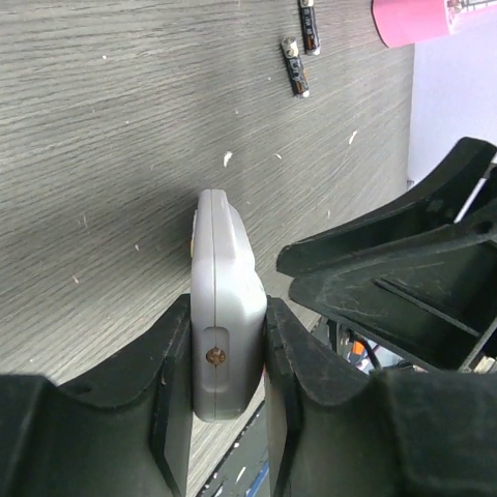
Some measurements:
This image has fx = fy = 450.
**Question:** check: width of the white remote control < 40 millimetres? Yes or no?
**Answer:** yes

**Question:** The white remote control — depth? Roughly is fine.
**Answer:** Its depth is about 112 millimetres.

